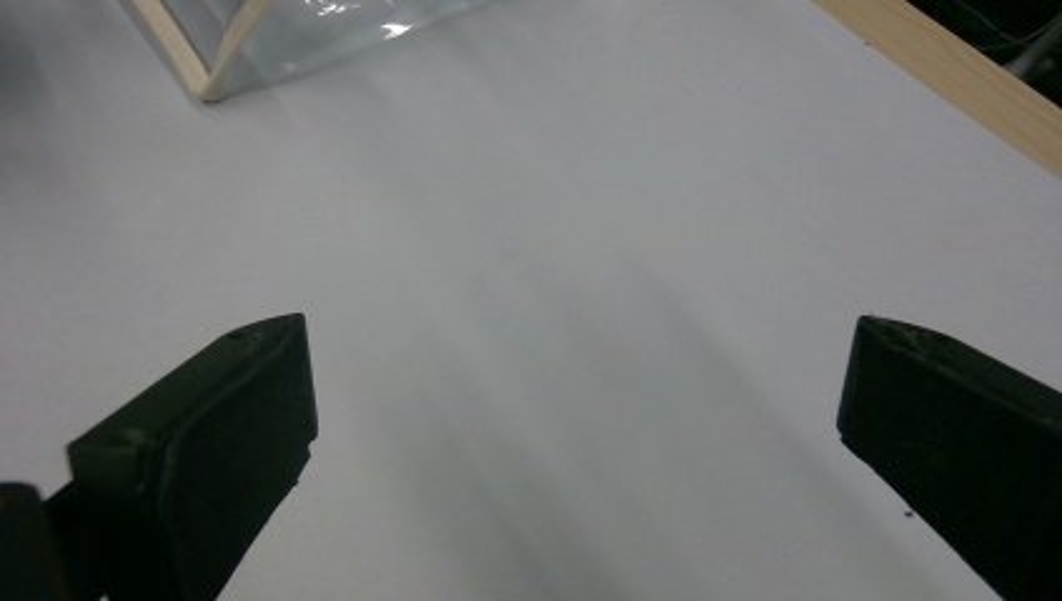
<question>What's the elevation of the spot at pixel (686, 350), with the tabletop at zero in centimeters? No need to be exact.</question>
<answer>About 0 cm.</answer>
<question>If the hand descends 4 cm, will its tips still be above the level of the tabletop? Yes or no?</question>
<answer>Yes.</answer>
